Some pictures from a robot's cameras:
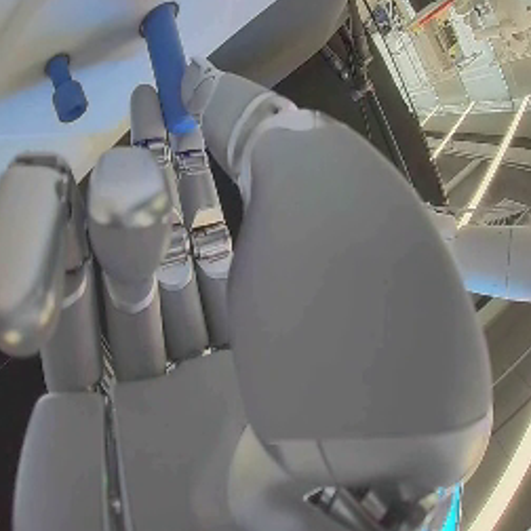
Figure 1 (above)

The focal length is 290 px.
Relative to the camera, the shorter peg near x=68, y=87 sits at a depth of 3.2 inches.
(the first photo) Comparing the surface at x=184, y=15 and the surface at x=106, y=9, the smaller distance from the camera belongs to the surface at x=106, y=9.
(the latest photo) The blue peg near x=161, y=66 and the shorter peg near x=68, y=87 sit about 1.6 inches from each other.
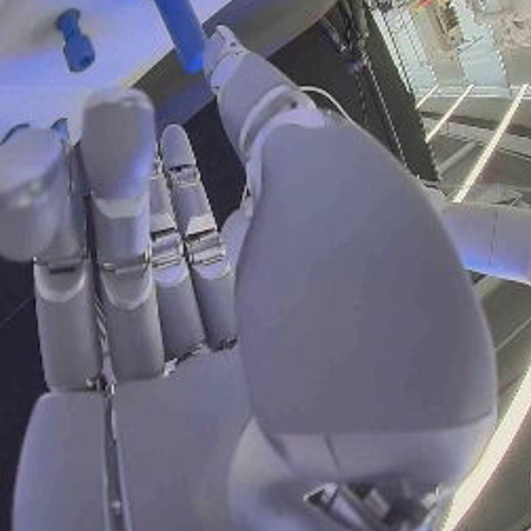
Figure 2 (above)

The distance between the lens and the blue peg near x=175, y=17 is 4.0 inches.
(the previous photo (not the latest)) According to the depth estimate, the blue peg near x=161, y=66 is 4.1 inches from the camera.
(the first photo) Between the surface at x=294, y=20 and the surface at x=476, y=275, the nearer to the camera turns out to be the surface at x=294, y=20.
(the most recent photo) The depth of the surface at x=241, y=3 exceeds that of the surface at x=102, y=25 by 3.8 inches.
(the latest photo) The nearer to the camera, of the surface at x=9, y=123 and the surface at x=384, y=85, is the surface at x=9, y=123.
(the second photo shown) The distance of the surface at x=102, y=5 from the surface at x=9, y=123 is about 3.2 inches.
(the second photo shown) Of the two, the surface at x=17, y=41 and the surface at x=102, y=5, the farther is the surface at x=102, y=5.
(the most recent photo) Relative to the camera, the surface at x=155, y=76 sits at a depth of 9.1 inches.
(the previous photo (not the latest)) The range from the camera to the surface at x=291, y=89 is 23.7 inches.
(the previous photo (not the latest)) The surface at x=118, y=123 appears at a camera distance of 7.1 inches.
